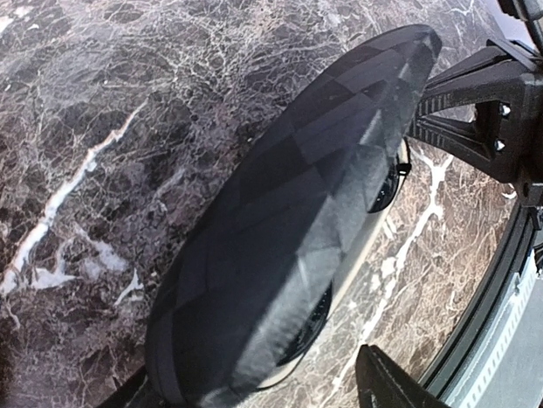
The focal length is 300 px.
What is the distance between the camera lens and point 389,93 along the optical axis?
0.229ft

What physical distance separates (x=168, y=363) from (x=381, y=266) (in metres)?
0.138

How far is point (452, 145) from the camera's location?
14.5 centimetres

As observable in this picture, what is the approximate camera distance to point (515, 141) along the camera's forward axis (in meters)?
0.118

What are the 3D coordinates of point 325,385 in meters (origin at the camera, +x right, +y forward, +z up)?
(0.031, 0.144, -0.101)

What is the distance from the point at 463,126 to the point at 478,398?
0.274m

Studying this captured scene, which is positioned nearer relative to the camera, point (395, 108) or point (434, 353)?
point (395, 108)

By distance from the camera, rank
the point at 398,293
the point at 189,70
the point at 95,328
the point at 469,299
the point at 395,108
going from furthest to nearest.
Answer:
the point at 469,299, the point at 398,293, the point at 189,70, the point at 95,328, the point at 395,108

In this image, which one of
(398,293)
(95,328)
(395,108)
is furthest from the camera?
(398,293)

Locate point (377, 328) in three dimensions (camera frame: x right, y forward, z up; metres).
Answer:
(0.064, 0.162, -0.075)

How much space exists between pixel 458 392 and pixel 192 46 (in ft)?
1.079

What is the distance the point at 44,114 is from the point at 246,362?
0.418 feet

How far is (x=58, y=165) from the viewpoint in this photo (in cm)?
10.3

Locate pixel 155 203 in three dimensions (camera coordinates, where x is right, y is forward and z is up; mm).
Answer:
(-49, 120, 0)

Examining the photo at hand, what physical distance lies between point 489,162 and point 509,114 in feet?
0.106

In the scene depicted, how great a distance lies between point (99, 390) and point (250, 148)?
0.437ft

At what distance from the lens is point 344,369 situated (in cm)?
15.0

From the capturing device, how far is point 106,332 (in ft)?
0.344

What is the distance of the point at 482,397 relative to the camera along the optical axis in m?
0.216

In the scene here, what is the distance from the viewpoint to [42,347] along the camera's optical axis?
0.300 ft

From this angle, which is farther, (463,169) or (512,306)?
(512,306)

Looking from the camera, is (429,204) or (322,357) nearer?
(322,357)

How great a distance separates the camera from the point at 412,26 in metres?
0.093
